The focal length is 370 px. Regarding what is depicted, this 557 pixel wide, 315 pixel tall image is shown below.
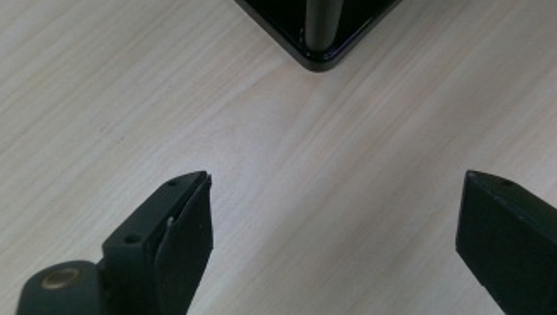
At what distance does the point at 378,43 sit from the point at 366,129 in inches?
1.93

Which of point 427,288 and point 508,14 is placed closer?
point 427,288

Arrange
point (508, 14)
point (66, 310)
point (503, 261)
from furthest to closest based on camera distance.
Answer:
point (508, 14) → point (503, 261) → point (66, 310)

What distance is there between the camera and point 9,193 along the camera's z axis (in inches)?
7.66

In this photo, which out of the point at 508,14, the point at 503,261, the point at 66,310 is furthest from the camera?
the point at 508,14

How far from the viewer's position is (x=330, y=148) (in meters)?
0.195

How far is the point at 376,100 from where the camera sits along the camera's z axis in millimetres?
198

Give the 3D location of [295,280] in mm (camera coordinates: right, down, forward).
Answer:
(9, 63, 185)

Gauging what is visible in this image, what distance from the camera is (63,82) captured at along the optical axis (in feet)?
0.664

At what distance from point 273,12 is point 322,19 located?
0.042 meters

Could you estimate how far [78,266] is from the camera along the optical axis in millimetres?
68

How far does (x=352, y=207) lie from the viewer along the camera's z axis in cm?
19.0

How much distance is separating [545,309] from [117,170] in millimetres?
188

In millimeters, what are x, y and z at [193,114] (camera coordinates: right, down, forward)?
(-44, -23, 199)

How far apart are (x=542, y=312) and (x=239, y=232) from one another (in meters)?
0.142

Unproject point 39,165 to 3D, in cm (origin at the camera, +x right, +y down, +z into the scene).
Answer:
(-12.3, 0.4, 19.6)

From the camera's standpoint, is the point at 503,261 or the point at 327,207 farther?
the point at 327,207

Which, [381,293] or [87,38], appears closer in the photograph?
[381,293]

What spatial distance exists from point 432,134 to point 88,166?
0.597 feet

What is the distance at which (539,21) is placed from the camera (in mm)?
202

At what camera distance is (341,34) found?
0.620 feet

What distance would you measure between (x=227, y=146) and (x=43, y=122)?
0.319 feet

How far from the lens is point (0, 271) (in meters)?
0.189
